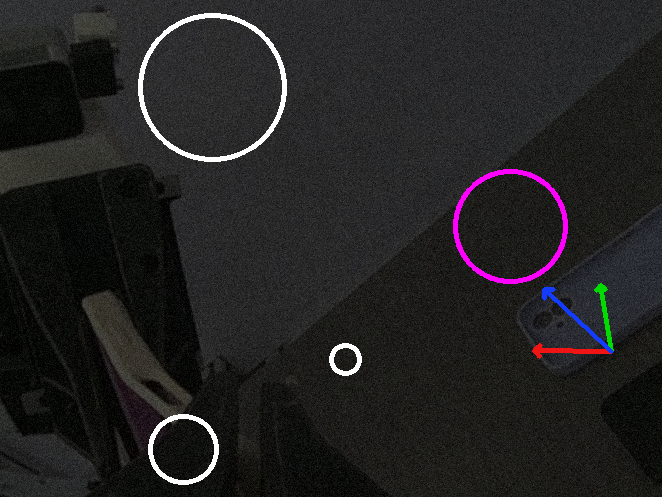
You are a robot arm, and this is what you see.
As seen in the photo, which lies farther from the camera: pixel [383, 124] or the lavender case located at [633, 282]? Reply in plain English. Pixel [383, 124] is farther.
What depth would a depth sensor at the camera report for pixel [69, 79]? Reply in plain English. Close to 269mm.
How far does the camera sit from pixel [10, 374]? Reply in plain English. I'd estimate 368mm.
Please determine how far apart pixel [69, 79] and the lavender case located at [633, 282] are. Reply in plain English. Straight line: 409mm.
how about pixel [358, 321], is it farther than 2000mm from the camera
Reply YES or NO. NO
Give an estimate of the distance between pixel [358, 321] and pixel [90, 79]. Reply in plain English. approx 464mm
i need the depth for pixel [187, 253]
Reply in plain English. That's 762mm.
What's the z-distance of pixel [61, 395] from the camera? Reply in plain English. 271mm or so.
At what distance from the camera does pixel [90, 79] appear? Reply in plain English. About 283mm from the camera.
